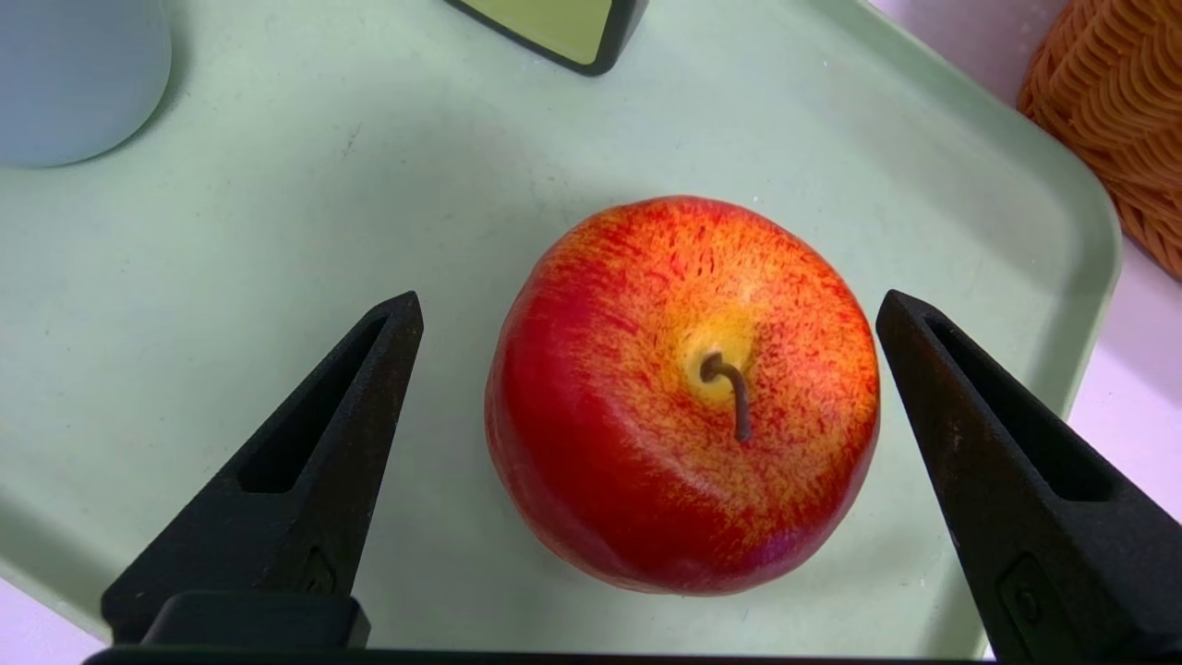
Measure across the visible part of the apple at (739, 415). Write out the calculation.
Physical span ≈ 6.9 cm
Opposite edges: (498, 340), (872, 457)
Span in pixels = √((872 − 498)² + (457 − 340)²) = 392 px
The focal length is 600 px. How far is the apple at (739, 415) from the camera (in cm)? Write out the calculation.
Distance = focal length × physical span / span in pixels = 600 × 6.9 / 392 = 10.6 cm
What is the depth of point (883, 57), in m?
0.209
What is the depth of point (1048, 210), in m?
0.210
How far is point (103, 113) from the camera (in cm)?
14.1
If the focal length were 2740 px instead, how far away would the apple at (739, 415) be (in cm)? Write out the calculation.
Distance = focal length × physical span / span in pixels = 2740 × 6.9 / 392 = 48.2 cm
